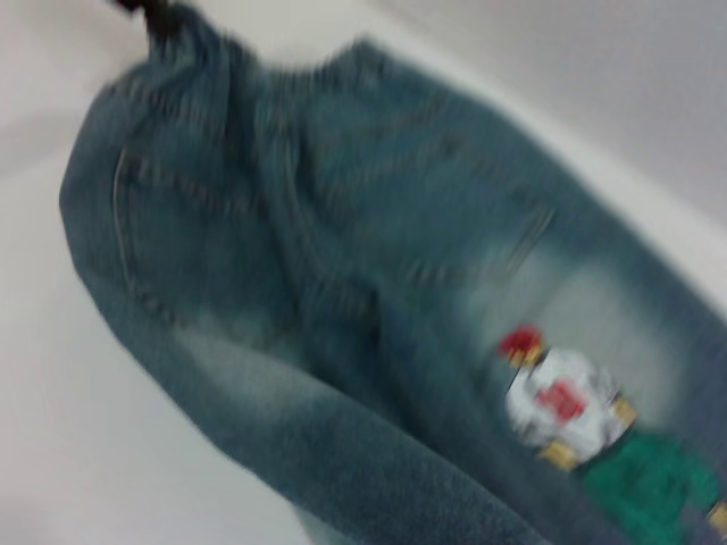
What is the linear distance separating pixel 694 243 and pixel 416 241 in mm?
185

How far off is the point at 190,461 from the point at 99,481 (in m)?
0.043

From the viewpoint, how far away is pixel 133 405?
366 millimetres

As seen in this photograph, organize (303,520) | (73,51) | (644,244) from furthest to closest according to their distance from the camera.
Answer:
1. (73,51)
2. (644,244)
3. (303,520)

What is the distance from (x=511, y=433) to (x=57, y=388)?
0.795 ft

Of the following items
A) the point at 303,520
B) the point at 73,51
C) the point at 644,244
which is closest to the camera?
the point at 303,520

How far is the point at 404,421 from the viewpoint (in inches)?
13.87

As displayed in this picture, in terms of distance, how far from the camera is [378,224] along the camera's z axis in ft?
1.476

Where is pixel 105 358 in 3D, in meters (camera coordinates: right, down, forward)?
(-0.149, 0.047, 0.388)

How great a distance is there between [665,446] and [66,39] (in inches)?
24.63

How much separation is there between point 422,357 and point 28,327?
9.06 inches

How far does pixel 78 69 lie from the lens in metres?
0.623

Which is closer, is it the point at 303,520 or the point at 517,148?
the point at 303,520

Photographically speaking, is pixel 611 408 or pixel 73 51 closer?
pixel 611 408

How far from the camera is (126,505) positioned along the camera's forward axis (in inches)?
12.91

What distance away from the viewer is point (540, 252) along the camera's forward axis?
441 mm

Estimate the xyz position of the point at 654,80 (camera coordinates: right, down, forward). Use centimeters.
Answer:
(17.8, -12.3, 43.7)

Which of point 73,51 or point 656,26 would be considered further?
point 73,51

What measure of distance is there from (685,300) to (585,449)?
5.04 inches

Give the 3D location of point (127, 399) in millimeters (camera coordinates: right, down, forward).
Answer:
(-130, 66, 369)

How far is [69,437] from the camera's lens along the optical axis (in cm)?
35.3

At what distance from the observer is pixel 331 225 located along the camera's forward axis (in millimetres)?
443

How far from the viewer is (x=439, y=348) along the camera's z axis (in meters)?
0.376
